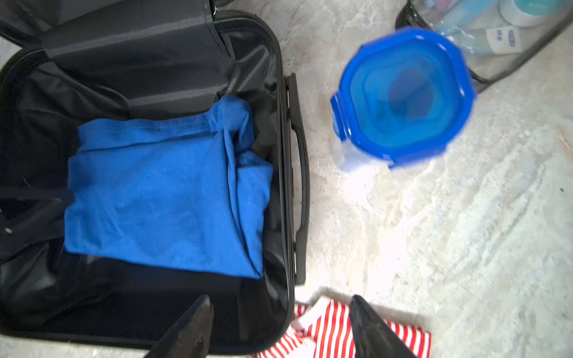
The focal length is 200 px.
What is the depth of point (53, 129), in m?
0.304
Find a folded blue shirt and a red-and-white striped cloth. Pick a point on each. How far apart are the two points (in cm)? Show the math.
Folded blue shirt: pixel (161, 192), depth ≈ 27.0 cm
Red-and-white striped cloth: pixel (328, 335), depth ≈ 27.7 cm
Offset in the image plane ≈ 29.2 cm
Depth offset = 27.7 - 27.0 = 0.7 cm
Distance = √(offset in the image plane² + depth offset²) = √(29.2² + 0.7²) = 29.2 cm
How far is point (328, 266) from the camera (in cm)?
28.4
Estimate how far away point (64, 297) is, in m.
0.273
